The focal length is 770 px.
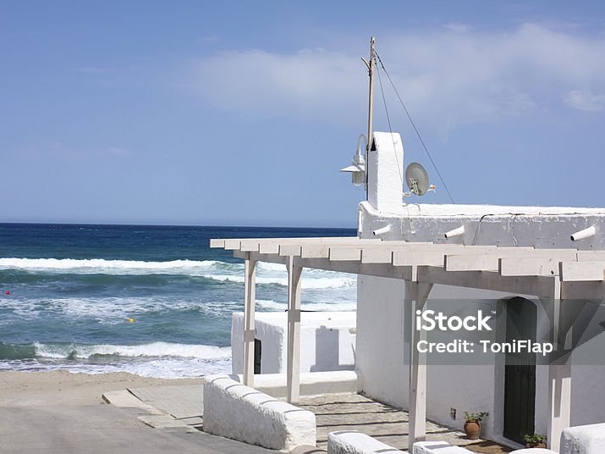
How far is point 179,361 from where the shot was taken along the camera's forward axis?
26.1 m

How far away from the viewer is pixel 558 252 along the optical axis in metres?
7.74

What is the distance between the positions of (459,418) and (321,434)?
2031mm

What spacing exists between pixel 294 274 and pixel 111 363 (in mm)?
16483

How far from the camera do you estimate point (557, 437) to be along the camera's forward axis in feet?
21.1

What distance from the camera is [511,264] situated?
6107 millimetres

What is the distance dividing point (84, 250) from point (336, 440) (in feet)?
220

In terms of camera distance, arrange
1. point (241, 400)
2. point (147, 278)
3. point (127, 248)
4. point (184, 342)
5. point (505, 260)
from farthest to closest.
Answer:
point (127, 248) > point (147, 278) > point (184, 342) > point (241, 400) > point (505, 260)

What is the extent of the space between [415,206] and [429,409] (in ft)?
13.0

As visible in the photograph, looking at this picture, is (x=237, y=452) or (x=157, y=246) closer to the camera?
(x=237, y=452)

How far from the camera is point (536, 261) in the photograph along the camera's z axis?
20.5 feet

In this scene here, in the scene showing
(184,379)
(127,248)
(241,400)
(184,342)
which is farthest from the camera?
(127,248)

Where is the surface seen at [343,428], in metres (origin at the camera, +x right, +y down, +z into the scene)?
(0.60, 2.98, 11.38)

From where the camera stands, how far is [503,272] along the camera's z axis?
615 cm

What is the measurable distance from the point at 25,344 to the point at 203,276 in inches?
840

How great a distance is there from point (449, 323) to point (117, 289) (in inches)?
1363

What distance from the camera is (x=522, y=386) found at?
33.4 feet

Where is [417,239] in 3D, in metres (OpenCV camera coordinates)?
(1.84, 0.20, 12.30)

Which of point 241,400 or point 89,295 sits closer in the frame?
point 241,400

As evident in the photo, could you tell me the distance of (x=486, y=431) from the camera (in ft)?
34.7

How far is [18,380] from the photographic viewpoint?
69.8ft

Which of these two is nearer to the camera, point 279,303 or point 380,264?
point 380,264

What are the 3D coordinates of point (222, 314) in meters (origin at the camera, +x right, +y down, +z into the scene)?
(-3.70, 4.04, 35.54)
